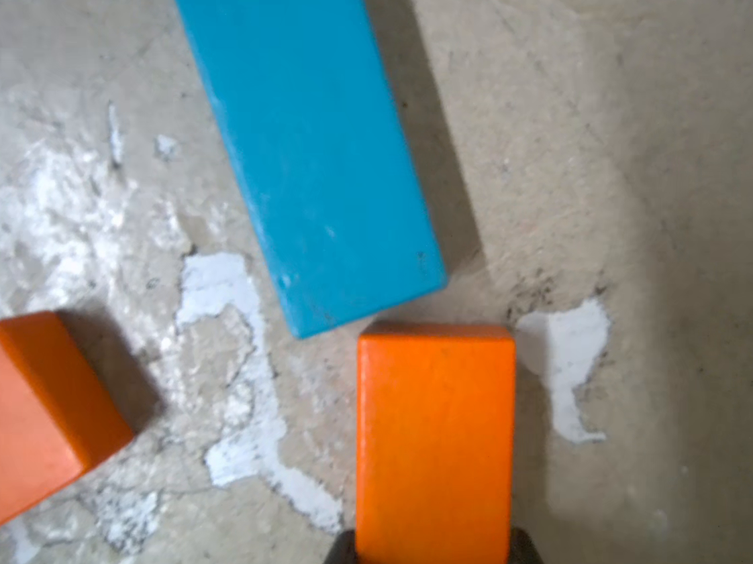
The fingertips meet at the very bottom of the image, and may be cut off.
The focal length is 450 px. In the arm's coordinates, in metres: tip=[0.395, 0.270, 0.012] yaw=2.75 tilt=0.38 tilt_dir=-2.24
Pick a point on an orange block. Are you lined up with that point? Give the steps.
Orange block: at (435, 440)
Where the gripper would land: (430, 555)
Gap right in the picture ≈ -0.001 m
Gap up in the picture ≈ 0.028 m
Picture right, in the arm's axes = (cos(yaw), sin(yaw)) = (cos(2.75), sin(2.75)) = (-0.924, 0.382)
Picture up, in the arm's axes = (-sin(yaw), cos(yaw)) = (-0.382, -0.924)
Move = gap right · picture right + gap up · picture up = -0.001 · (-0.924, 0.382) + 0.028 · (-0.382, -0.924) = (-0.010, -0.026) m
New position = tip + move = (0.395, 0.270) + (-0.010, -0.026) = (0.385, 0.244) m
Distance to move = √((-0.010)² + (-0.026)²) = 0.028 m
Lined up (within 0.02 m)? 0.028 ≥ 0.02, so no
